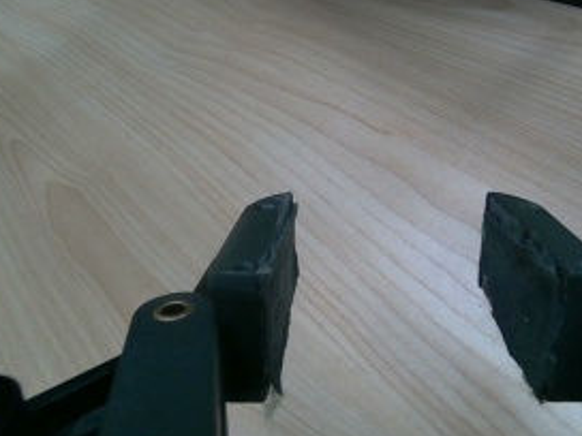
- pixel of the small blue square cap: no small blue square cap in this image
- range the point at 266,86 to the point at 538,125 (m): 0.14
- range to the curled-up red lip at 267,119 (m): not visible
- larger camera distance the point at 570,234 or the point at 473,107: point at 473,107
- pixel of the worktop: 114,110
